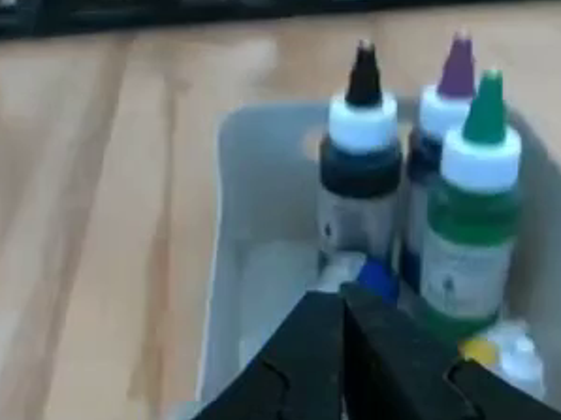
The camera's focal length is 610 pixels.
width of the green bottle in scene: 3.1 cm.
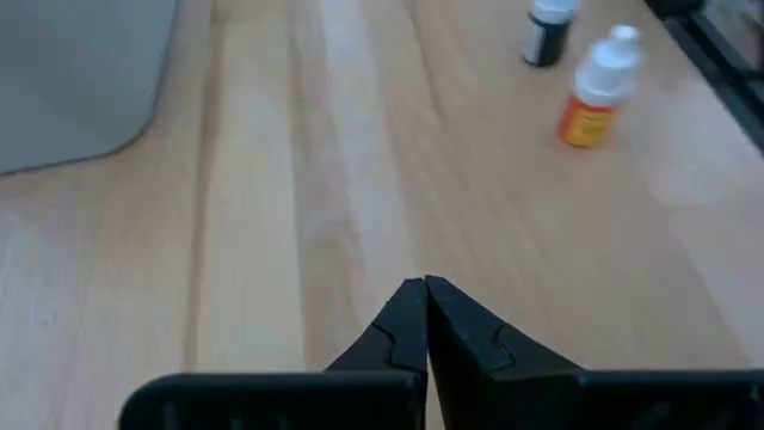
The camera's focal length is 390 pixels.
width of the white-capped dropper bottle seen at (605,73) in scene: 1.9 cm.
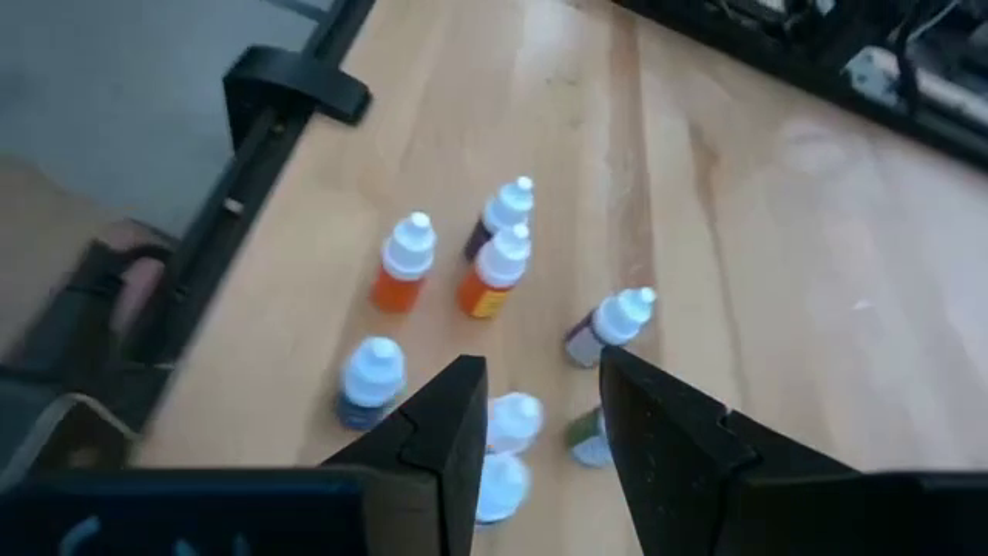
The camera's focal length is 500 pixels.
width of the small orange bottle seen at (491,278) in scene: 1.7 cm.
